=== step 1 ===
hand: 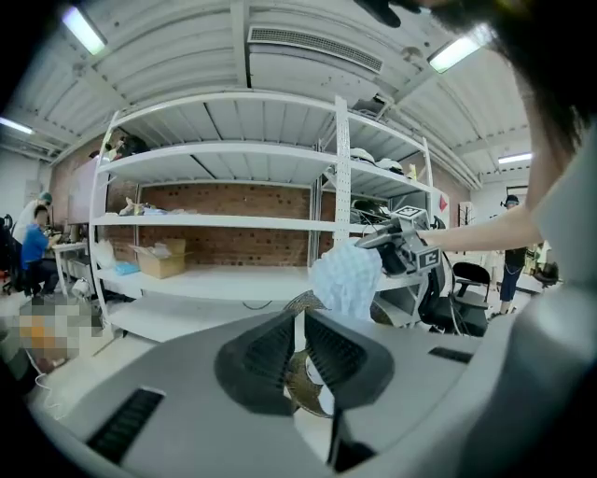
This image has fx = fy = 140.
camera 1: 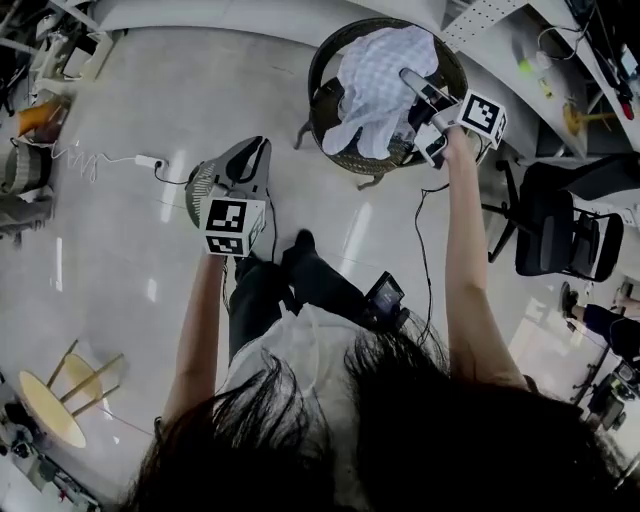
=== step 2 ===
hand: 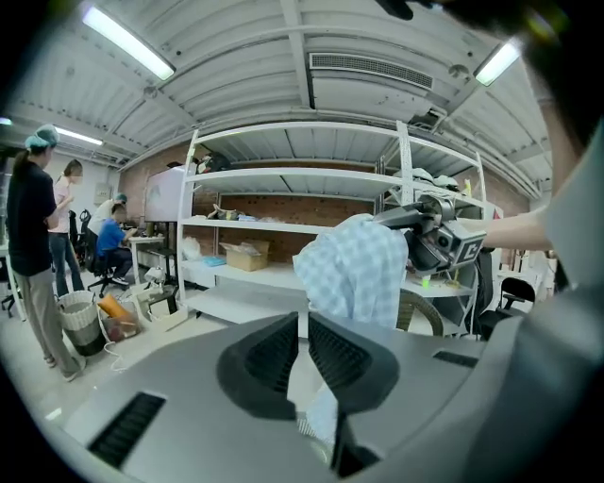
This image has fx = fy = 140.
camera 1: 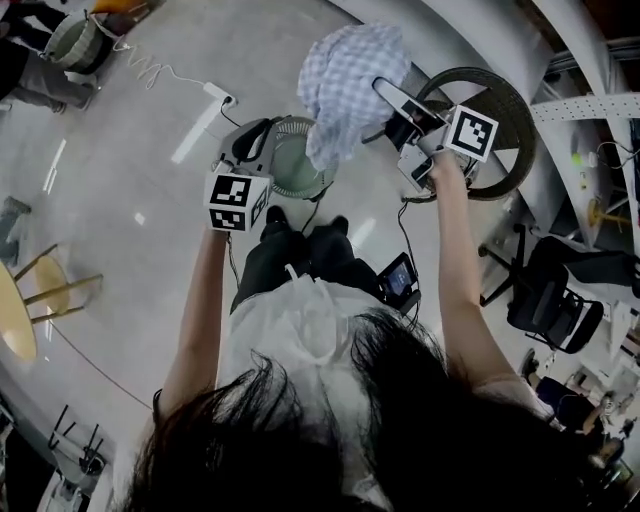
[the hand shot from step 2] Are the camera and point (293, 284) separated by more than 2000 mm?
No
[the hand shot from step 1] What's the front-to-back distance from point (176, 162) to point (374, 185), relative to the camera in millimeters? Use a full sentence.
Along the optical axis, point (374, 185) lies beyond point (176, 162) by 375 mm.
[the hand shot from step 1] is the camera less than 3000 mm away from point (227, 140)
Yes
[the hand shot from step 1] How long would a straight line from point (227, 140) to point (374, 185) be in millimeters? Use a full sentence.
The actual distance between point (227, 140) and point (374, 185) is close to 1525 mm.
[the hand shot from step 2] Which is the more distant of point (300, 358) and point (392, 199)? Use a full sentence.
Of point (300, 358) and point (392, 199), the one sitting further away is point (392, 199).
